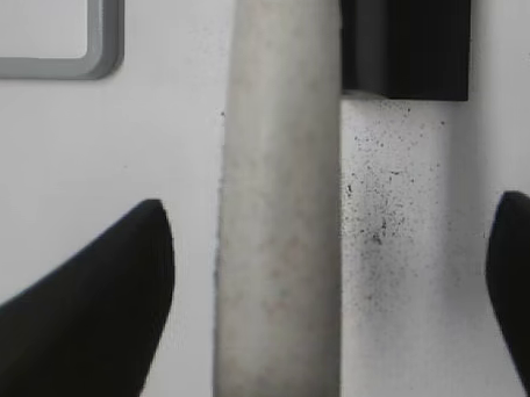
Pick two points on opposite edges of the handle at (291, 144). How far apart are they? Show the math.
Real size ≈ 1.7 cm
Opposite edges: (224, 144), (339, 145)
Size in the image = √((339 − 224)² + (145 − 144)²) = 115 px
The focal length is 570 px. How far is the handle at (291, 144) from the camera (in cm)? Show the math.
Distance from the camera = focal length × real size / size in the image = 570 × 1.7 / 115 = 8.4 cm
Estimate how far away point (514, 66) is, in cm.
21.4
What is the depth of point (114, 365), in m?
0.09
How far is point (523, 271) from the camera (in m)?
0.10
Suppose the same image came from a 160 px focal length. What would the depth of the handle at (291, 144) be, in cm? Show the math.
Distance from the camera = focal length × real size / size in the image = 160 × 1.7 / 115 = 2.4 cm
